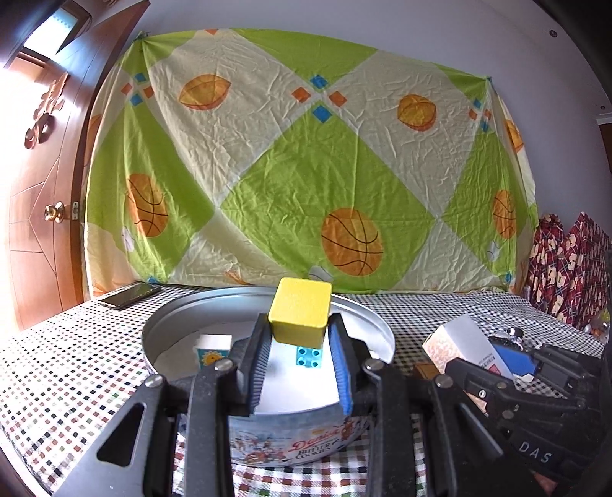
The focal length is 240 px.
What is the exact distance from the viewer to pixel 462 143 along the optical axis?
0.497 metres

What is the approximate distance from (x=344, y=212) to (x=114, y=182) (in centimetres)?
61.6

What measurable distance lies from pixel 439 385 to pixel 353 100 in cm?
60.9

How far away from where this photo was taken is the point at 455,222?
53.3 cm

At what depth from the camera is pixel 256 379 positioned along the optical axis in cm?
7.7

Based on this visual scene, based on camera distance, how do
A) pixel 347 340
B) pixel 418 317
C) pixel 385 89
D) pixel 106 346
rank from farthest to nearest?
pixel 385 89, pixel 418 317, pixel 106 346, pixel 347 340

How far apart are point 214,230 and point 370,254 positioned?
37.5 centimetres

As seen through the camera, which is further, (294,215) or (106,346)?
(294,215)

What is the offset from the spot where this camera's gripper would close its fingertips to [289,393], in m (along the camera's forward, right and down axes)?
(0.075, -0.009, 0.096)

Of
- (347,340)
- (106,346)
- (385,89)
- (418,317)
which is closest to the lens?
(347,340)

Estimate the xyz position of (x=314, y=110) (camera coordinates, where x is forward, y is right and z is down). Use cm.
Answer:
(47.0, 3.7, -35.8)

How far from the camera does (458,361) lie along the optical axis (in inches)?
4.56

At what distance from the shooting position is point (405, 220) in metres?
0.526

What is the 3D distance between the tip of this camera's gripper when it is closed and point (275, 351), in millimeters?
174

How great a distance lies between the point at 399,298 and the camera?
0.551 meters

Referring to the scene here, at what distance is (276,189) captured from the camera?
0.499 meters

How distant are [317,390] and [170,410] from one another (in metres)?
0.179

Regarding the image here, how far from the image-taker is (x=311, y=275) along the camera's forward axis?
0.561 meters

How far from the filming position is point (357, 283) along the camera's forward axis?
0.562m

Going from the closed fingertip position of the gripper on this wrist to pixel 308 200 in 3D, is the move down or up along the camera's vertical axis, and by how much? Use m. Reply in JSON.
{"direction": "up", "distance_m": 0.171}

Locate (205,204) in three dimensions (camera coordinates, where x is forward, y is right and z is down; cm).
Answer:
(51.1, -22.2, -13.4)

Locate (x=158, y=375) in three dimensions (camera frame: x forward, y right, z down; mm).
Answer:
(68, -52, 42)

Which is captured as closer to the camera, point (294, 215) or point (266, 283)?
point (294, 215)

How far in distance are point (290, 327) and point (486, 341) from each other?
0.497 feet

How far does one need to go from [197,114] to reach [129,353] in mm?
531

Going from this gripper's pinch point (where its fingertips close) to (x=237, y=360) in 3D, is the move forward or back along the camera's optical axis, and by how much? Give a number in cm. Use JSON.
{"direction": "back", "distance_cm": 4.8}
